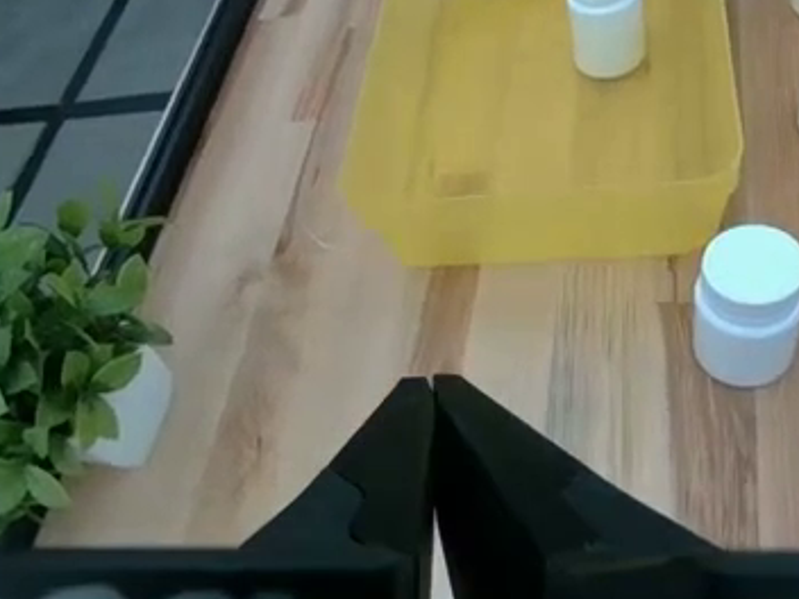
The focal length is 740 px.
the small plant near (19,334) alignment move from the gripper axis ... left 16.7 cm and down 7.8 cm
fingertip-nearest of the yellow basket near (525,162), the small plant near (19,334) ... small plant
